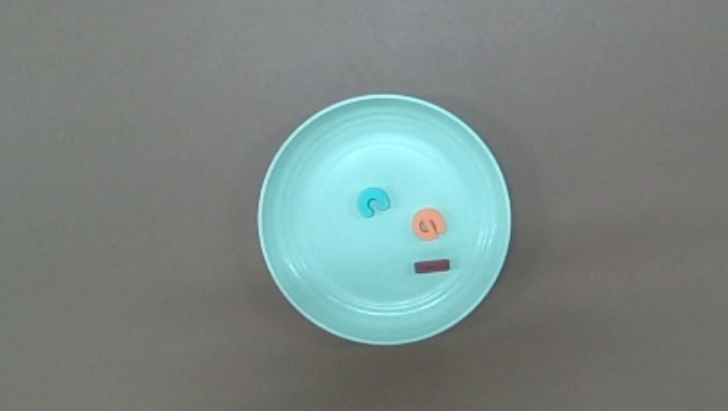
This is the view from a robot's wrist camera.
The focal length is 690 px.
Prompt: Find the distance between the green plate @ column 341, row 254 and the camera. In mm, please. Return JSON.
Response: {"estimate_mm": 559}

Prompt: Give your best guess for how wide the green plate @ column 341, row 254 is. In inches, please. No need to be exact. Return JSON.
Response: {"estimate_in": 8}

